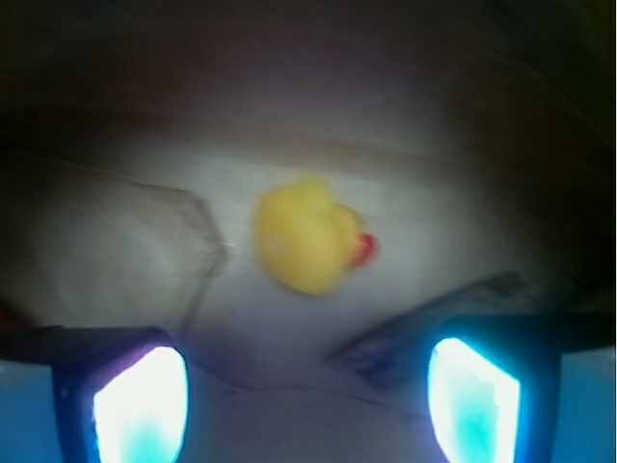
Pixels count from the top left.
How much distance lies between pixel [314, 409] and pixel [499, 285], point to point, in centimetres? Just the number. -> 7.3
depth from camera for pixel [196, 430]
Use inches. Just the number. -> 3.9
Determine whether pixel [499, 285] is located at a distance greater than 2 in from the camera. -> yep
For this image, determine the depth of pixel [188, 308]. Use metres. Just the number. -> 0.102
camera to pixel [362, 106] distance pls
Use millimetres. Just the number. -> 91
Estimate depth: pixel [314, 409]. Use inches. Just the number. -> 4.0
